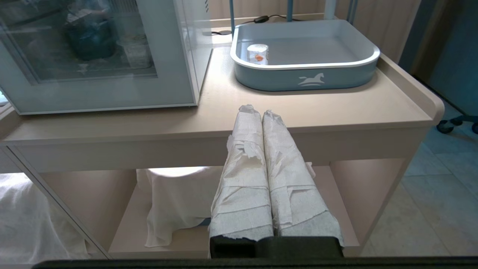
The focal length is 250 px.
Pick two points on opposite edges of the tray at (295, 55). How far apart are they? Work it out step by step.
Real size ≈ 32.9 cm
Edge pixels: (232, 58), (379, 52)
Apparent size = √((379 - 232)² + (58 - 52)²) = 147 px
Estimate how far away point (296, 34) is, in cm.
78.1
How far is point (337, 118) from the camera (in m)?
0.46
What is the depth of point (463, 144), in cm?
155.9
